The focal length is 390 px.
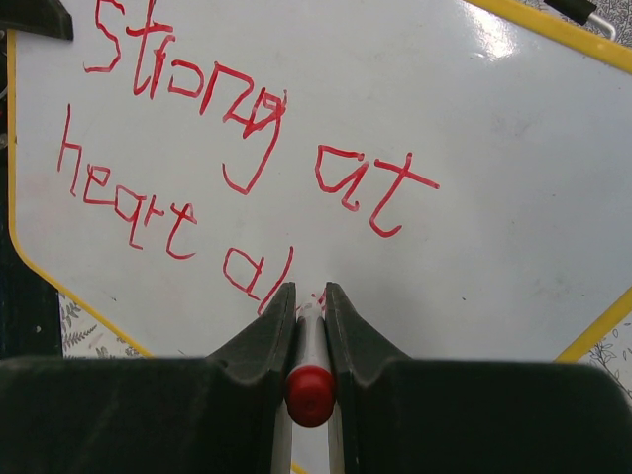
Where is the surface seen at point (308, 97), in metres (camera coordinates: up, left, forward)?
(0.060, 0.003, 0.168)

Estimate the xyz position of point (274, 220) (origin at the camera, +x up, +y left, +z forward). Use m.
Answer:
(0.008, 0.020, 0.193)

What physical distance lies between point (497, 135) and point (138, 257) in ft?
0.693

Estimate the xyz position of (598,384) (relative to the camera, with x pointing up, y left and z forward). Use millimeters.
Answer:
(-13, -24, 33)

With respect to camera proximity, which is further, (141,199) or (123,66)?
(141,199)

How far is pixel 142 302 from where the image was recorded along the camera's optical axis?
0.254m

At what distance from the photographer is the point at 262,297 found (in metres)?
0.211

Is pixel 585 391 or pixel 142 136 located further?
pixel 142 136

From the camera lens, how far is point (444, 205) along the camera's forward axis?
0.157 meters

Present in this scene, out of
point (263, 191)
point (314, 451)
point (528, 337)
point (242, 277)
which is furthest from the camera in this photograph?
point (314, 451)

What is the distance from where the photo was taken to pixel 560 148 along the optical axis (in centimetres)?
13.6

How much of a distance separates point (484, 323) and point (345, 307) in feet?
0.256

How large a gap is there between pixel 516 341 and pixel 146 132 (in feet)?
0.685

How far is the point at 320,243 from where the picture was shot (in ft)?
0.609

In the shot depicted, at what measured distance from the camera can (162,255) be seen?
234 mm

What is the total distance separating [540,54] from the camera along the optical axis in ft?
0.435

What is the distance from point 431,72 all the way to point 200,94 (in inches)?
4.29

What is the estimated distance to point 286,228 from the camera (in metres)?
0.191

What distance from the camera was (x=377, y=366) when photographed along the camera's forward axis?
7.6 cm

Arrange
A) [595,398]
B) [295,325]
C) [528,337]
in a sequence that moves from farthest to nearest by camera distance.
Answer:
[528,337] → [295,325] → [595,398]

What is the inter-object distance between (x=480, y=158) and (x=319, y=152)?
2.62 inches

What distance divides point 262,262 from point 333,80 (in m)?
0.095
